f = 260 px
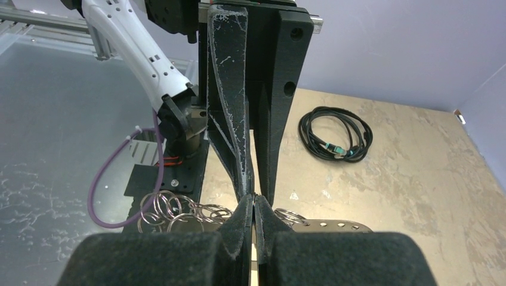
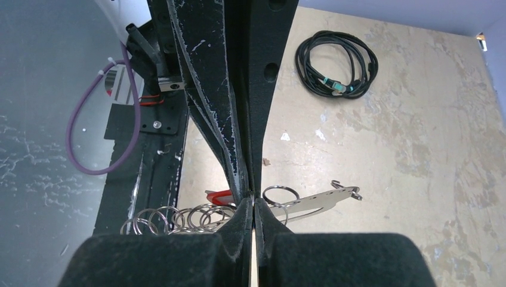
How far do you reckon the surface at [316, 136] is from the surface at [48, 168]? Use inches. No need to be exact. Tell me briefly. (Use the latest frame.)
Estimated: 18 inches.

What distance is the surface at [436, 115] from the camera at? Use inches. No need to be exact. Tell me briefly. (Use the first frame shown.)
The surface at [436, 115] sits about 30 inches away.

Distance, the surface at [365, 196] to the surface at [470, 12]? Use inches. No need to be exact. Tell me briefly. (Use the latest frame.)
It comes to 23 inches.

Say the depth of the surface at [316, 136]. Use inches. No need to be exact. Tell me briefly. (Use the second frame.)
Approximately 20 inches.

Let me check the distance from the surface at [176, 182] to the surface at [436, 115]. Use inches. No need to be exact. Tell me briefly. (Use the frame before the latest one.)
Looks like 30 inches.

